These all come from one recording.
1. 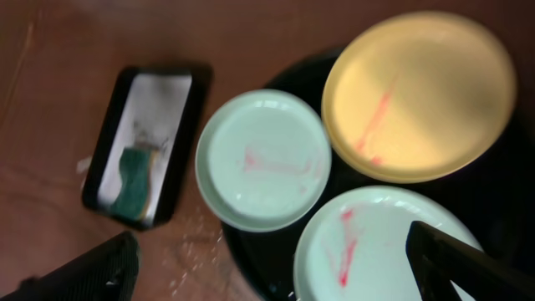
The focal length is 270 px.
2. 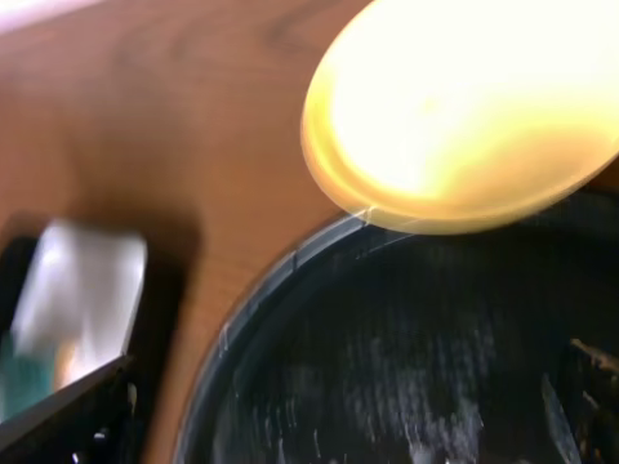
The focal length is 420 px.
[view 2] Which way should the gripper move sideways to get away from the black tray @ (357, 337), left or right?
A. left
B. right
A. left
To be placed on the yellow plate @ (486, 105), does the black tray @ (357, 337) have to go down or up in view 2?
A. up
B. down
A. up
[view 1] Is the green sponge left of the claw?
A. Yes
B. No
A. Yes
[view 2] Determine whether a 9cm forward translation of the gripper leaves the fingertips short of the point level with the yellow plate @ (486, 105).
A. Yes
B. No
A. Yes
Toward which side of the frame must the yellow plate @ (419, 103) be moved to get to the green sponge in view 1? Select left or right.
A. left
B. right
A. left
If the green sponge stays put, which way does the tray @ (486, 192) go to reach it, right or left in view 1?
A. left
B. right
A. left
